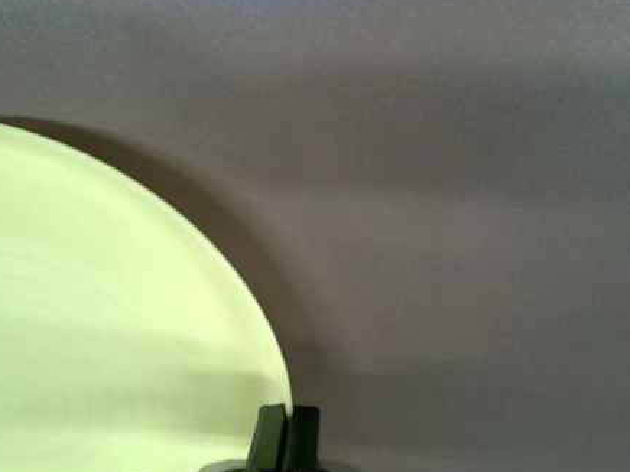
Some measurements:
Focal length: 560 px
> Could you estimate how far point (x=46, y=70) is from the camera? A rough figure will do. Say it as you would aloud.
fifteen centimetres
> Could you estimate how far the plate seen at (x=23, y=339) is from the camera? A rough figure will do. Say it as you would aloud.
sixteen centimetres
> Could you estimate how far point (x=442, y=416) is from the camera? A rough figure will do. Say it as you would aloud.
seventeen centimetres
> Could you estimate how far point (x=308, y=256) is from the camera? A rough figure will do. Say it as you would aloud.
sixteen centimetres
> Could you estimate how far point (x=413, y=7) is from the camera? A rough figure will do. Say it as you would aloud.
fourteen centimetres
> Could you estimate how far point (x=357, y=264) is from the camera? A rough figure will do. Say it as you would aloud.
sixteen centimetres
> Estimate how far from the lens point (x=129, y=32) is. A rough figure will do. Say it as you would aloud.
fourteen centimetres
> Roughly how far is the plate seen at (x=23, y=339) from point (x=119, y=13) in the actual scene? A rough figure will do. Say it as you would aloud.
ten centimetres
